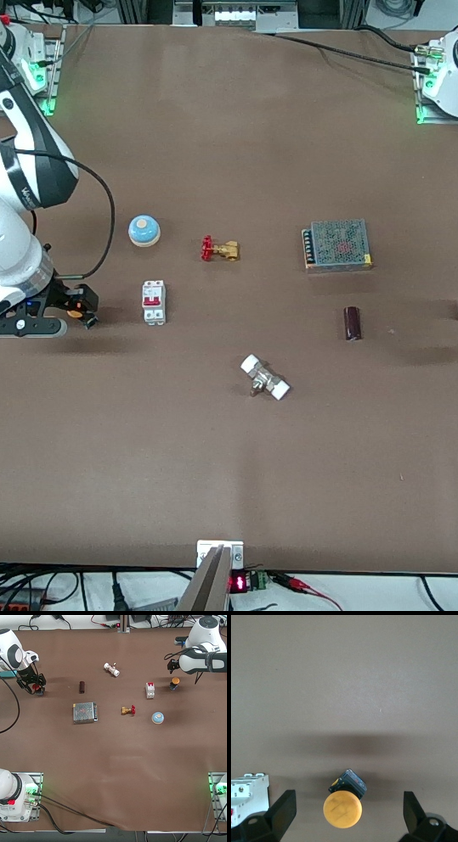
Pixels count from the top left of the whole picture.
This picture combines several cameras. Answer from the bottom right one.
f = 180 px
**Question:** what's the in-plane offset to the white breaker @ <244, 797> from the tool tip's line
In inches, please.
**Answer:** 5.2 inches left, 1.1 inches down

**Question:** What's the approach distance from the fingertips to the white breaker @ <244, 797> (inches)?
**Answer:** 2.1 inches

